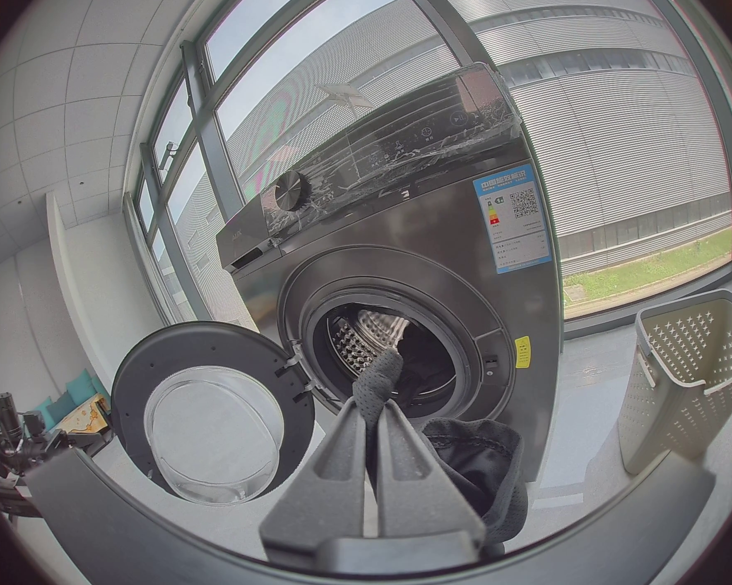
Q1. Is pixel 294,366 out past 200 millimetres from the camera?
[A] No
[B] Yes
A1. B

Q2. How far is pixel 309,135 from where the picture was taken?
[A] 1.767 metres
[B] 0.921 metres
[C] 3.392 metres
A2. B

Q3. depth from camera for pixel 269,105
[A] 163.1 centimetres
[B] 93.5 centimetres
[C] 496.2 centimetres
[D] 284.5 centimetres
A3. B

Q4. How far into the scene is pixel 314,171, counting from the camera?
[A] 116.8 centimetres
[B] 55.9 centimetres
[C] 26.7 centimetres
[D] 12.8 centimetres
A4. C

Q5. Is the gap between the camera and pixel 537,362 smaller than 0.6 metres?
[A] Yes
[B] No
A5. A

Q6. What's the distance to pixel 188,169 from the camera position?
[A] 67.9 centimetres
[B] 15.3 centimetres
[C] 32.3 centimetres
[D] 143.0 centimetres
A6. D

